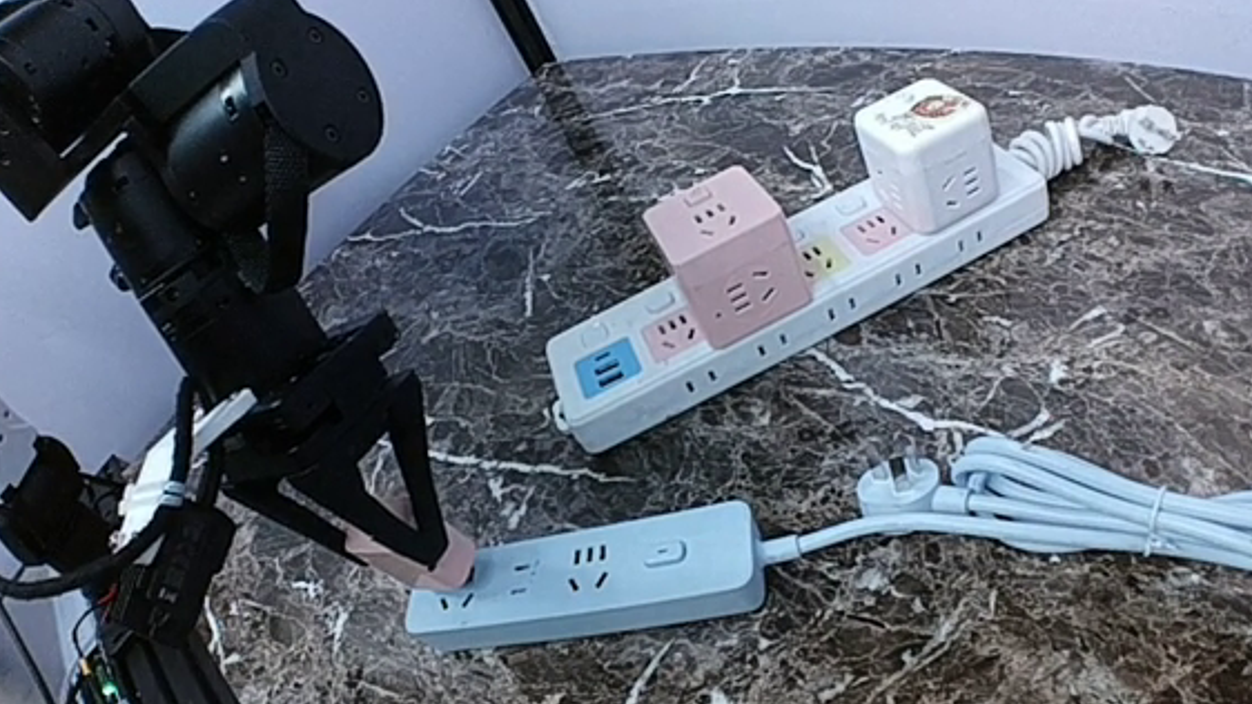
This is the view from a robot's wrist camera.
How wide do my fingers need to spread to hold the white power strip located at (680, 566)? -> About 47 millimetres
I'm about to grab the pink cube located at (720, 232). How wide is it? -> About 58 millimetres
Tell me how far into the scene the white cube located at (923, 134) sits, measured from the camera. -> About 341 millimetres
